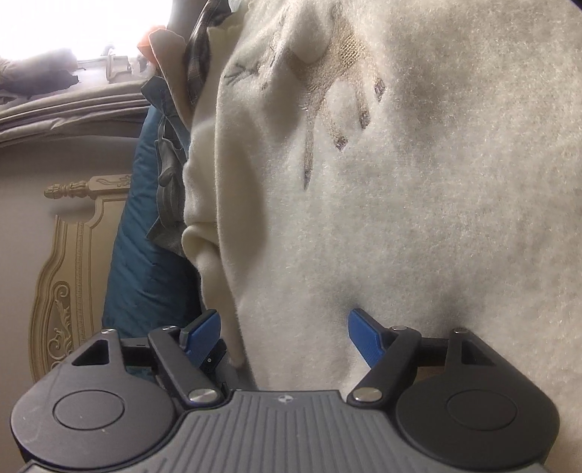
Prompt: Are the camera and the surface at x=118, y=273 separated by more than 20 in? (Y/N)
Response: Y

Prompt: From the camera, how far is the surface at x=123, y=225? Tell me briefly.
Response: I'd say 32 in.

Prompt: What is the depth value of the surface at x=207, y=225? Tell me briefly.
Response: It's 14 in away.

